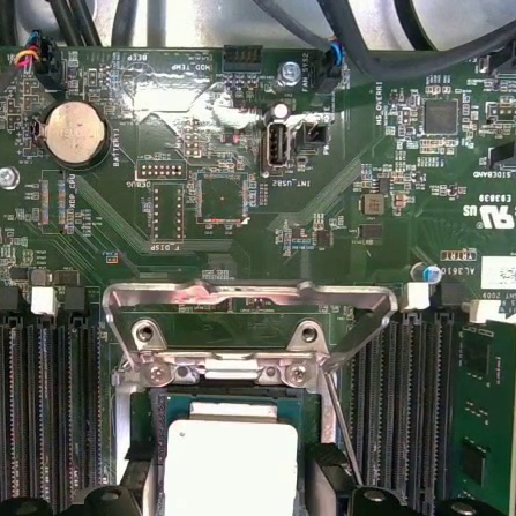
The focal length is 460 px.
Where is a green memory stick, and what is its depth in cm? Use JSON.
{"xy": [481, 416], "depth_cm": 14.0}
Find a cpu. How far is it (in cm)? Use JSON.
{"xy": [231, 480], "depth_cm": 14.6}
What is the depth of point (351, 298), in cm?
15.8
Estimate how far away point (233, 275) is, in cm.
15.8
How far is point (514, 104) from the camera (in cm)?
15.6
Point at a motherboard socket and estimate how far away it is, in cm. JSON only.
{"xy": [159, 418], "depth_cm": 15.4}
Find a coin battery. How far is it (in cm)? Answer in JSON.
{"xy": [73, 131], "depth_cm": 15.0}
